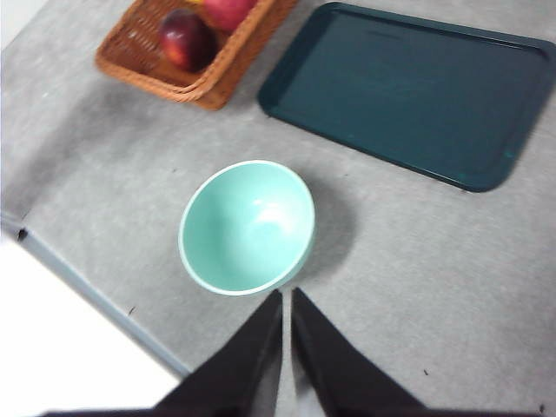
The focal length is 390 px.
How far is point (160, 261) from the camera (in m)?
0.402
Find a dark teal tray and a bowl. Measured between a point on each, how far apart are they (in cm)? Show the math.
Dark teal tray: at (439, 99), depth ≈ 37.2 cm
Bowl: at (248, 225), depth ≈ 38.4 cm
Gap across the image ≈ 21.8 cm
Depth gap = 38.4 - 37.2 = 1.2 cm
Distance = sqrt(gap across the image^2 + depth gap^2) = sqrt(21.8^2 + 1.2^2) = 21.8 cm
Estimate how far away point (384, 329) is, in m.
0.309
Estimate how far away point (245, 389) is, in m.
0.071
